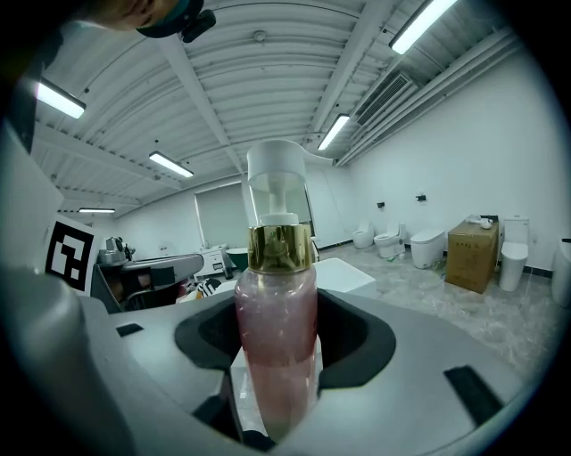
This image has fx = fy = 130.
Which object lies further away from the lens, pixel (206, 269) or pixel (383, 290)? pixel (206, 269)
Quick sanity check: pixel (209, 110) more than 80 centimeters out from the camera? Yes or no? yes
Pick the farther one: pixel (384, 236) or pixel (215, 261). pixel (215, 261)
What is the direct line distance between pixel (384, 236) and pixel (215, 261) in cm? roughly 411 centimeters
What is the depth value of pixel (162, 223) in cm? roughly 349 centimeters
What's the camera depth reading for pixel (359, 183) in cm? roughly 365 centimeters
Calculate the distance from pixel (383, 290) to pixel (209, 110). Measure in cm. roughly 337 centimeters
